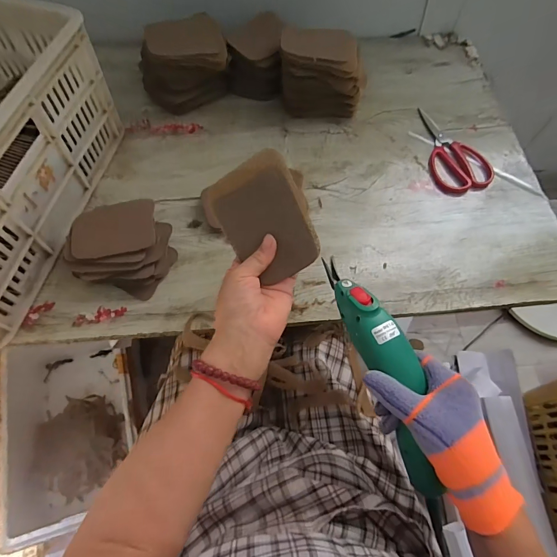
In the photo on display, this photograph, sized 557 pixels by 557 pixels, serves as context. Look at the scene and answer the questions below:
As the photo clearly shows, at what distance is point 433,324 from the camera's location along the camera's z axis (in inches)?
43.05

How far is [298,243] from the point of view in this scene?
14.90 inches

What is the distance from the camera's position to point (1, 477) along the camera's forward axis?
738mm

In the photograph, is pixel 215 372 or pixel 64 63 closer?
pixel 215 372

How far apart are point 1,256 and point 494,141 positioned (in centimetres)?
79.1

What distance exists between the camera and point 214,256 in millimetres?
535

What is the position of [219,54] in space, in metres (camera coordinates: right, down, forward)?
(-0.099, -0.371, 0.602)

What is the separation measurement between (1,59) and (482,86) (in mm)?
859

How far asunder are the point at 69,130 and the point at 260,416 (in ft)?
1.624

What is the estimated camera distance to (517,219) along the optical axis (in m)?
0.587

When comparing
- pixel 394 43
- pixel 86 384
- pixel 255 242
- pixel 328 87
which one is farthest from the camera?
pixel 86 384

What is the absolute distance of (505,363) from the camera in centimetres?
100.2

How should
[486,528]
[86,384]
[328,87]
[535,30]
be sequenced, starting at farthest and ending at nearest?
1. [535,30]
2. [86,384]
3. [328,87]
4. [486,528]

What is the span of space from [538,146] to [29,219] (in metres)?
1.419

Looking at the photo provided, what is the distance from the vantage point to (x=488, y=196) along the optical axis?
603mm

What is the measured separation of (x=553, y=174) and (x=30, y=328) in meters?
1.580

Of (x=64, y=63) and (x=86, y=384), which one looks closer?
(x=64, y=63)

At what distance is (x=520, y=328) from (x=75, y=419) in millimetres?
1264

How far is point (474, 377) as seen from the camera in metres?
0.997

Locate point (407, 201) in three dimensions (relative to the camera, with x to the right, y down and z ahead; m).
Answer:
(0.213, -0.126, 0.598)

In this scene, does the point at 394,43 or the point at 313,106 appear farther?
the point at 394,43

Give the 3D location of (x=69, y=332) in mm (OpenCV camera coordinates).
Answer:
(-277, 72, 480)

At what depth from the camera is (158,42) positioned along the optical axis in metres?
0.583
